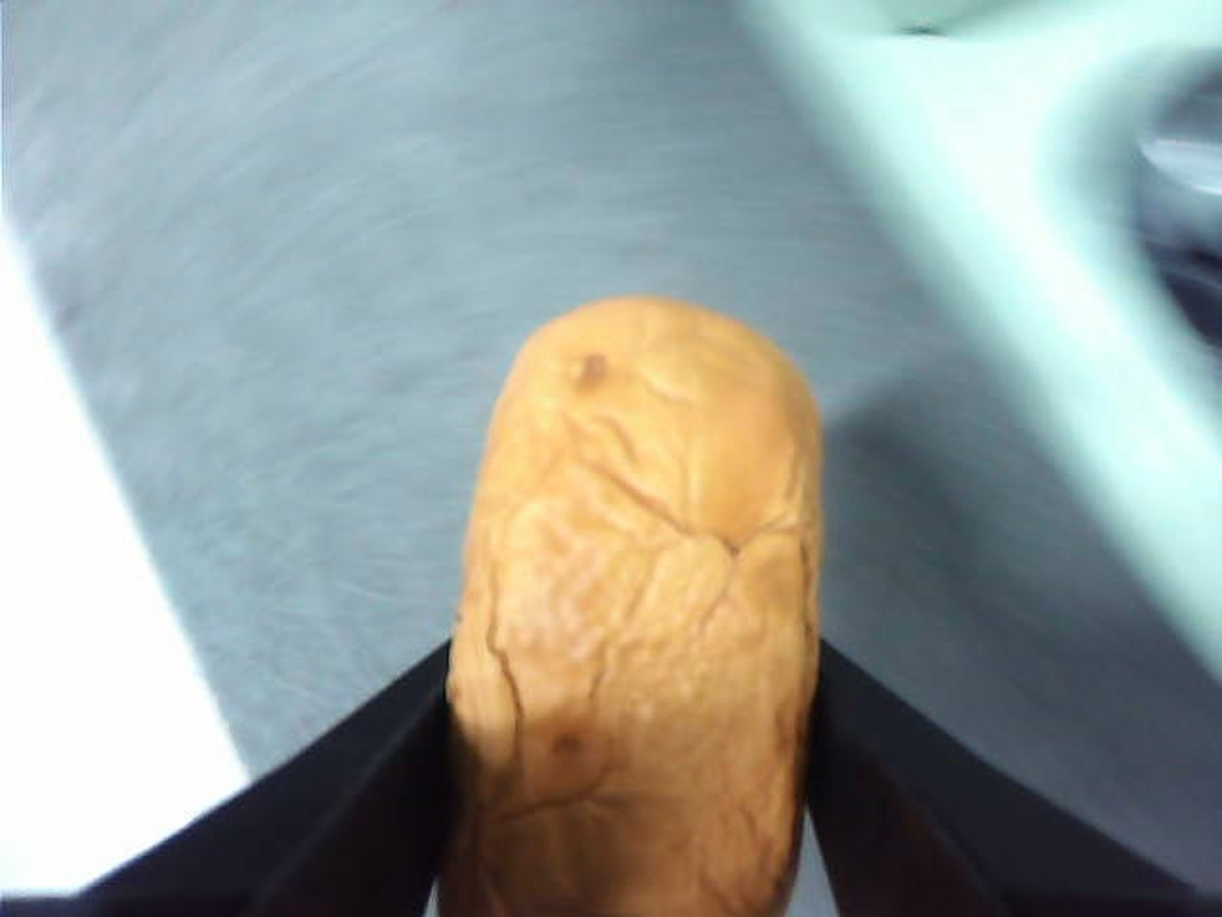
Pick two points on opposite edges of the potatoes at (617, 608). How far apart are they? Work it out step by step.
True size ≈ 4.0 cm
Edge pixels: (461, 603), (818, 616)
Apparent size = √((818 − 461)² + (616 − 603)²) = 357 px
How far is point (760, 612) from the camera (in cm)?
9.1
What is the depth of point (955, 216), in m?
0.17
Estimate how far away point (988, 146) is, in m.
0.16
